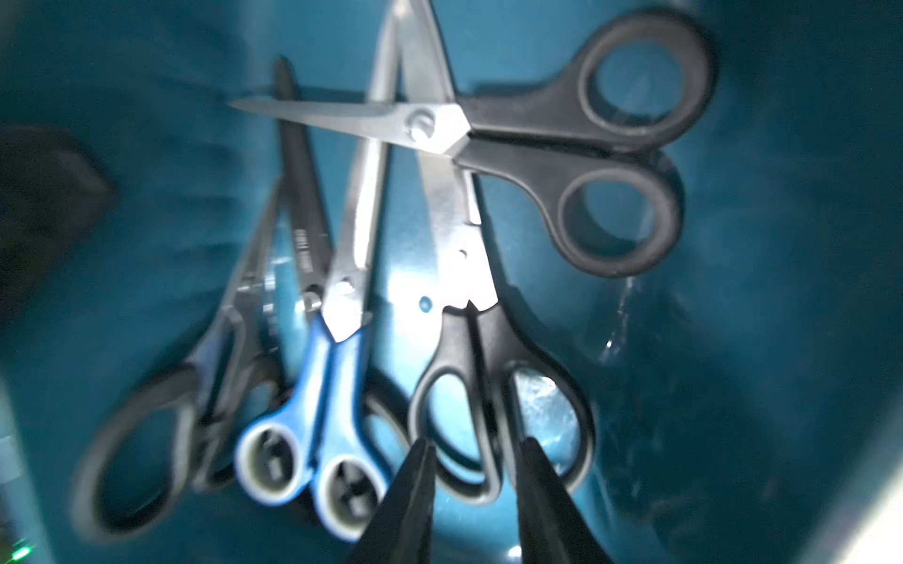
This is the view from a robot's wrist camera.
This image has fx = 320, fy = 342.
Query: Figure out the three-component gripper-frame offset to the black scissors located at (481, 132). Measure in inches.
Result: right 0.3 in, up 3.2 in and forward 1.7 in
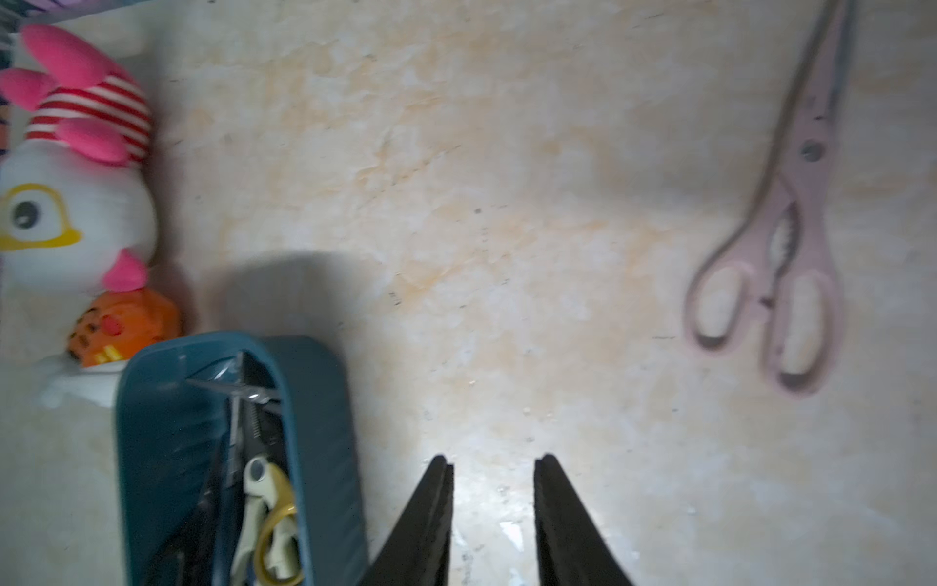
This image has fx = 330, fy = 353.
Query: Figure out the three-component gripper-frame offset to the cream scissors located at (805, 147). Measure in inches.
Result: right 7.2 in, up 2.8 in and forward 5.3 in
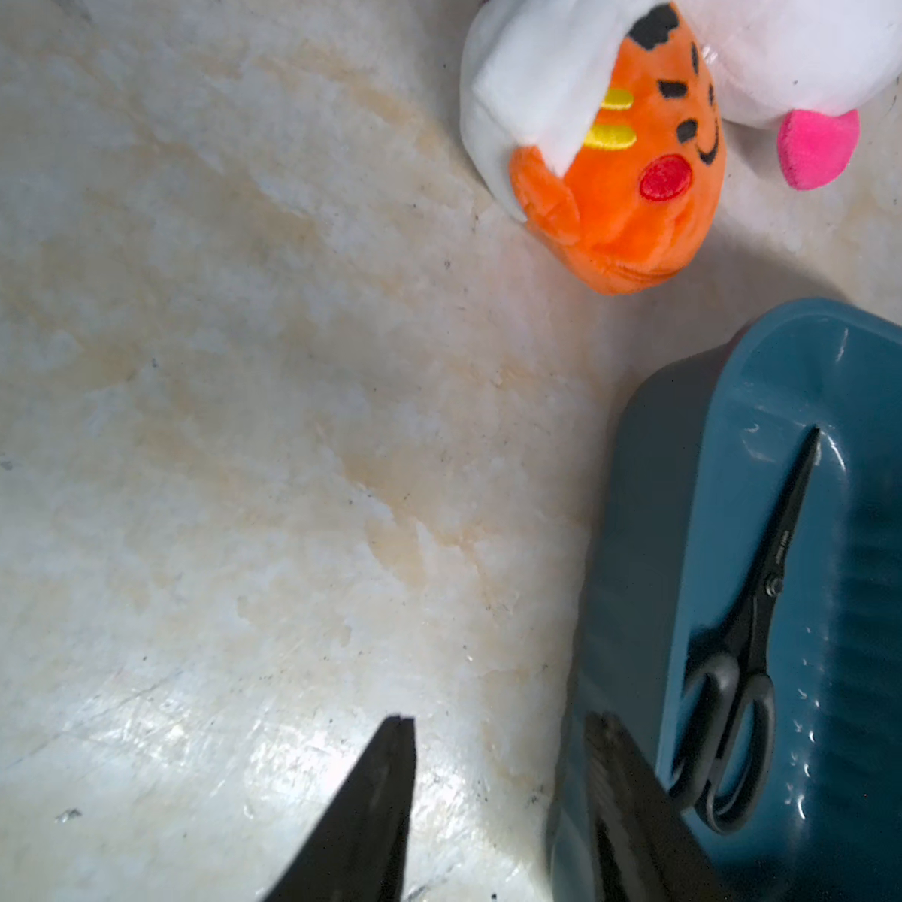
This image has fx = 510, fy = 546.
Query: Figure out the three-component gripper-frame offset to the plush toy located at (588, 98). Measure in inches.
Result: right 0.8 in, up 4.2 in and forward 3.7 in
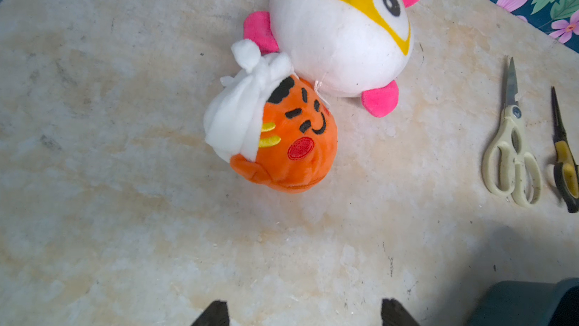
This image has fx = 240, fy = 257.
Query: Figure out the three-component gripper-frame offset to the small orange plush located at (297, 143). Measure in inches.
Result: left 0.3 in, up 1.5 in and forward 3.3 in
